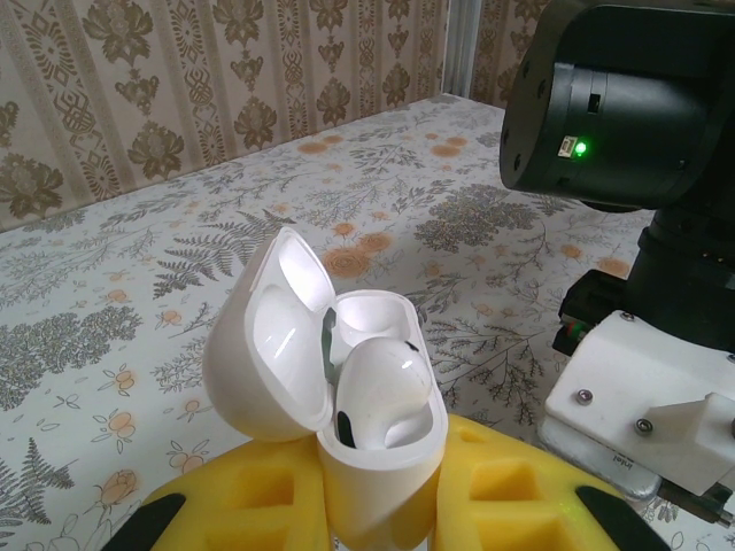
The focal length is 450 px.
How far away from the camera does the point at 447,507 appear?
0.059 meters

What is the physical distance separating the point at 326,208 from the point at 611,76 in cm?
36.4

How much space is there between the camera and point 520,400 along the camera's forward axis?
0.292 meters

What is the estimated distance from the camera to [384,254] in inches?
16.50

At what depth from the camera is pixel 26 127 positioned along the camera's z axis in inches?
17.82

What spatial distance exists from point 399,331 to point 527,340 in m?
0.258

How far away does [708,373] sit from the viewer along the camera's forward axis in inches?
6.50

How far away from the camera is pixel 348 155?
59.7 centimetres

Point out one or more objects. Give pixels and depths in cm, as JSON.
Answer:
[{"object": "glossy white plastic case", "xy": [379, 460], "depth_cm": 6.4}]

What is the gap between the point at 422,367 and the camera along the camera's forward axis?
0.069m

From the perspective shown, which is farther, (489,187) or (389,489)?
(489,187)

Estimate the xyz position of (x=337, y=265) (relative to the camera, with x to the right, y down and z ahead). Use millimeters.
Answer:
(-31, -9, 404)

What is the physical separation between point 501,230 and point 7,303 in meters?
0.444

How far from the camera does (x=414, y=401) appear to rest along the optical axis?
68 mm

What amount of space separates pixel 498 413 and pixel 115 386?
25.3 centimetres

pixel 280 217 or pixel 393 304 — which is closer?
pixel 393 304

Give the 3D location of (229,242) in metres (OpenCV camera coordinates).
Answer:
(-0.137, -0.032, 0.431)

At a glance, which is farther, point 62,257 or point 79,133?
point 79,133
